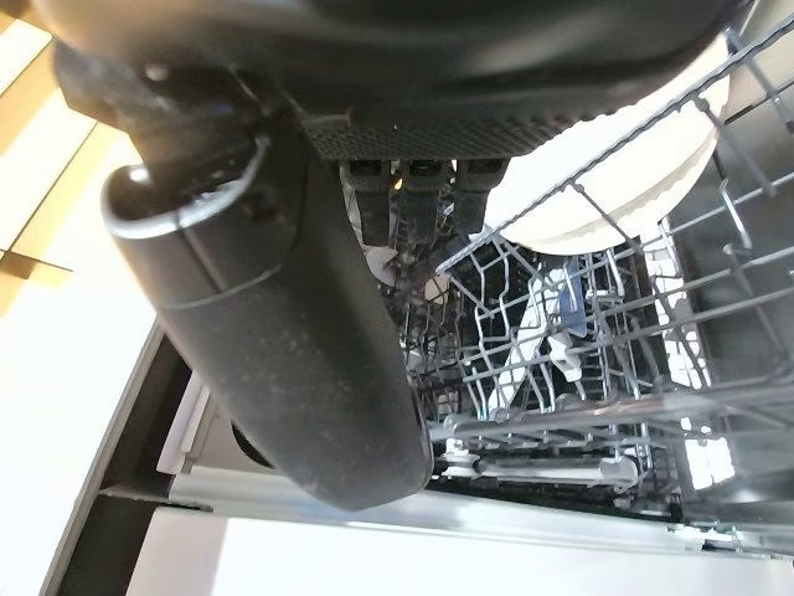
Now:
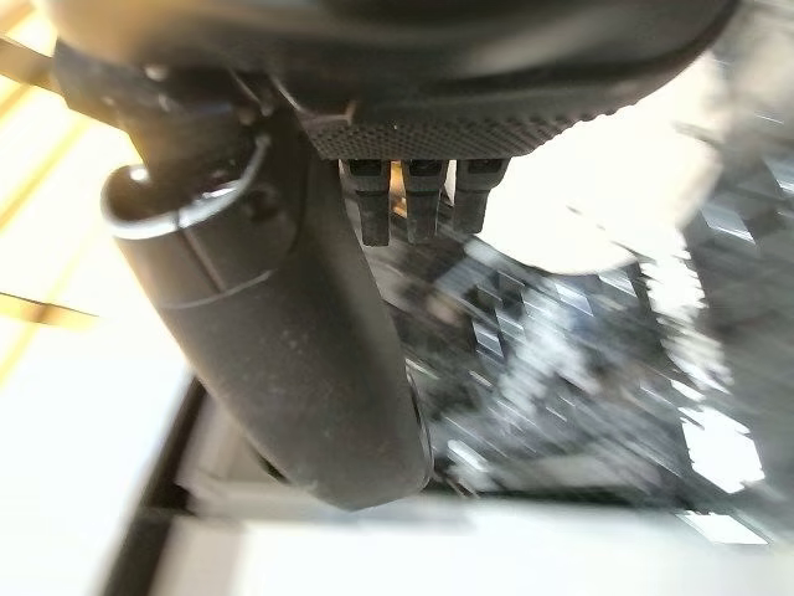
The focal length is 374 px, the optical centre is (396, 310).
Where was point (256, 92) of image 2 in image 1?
on the gripper
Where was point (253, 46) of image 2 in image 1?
on the gripper
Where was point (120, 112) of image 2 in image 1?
on the gripper
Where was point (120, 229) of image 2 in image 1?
on the gripper
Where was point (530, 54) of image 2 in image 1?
on the gripper
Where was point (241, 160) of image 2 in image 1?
on the gripper
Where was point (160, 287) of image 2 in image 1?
on the gripper
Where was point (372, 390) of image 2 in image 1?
on the gripper
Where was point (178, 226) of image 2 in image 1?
on the gripper
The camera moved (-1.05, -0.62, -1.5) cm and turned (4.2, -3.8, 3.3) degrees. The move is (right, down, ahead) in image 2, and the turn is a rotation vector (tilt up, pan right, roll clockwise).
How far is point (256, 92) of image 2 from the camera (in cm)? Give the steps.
In image 1: it moves with the camera, so can't triangulate
Depth by eye ≈ 4.6 cm
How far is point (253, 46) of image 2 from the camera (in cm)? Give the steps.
In image 1: it moves with the camera, so can't triangulate
Depth by eye ≈ 4.0 cm
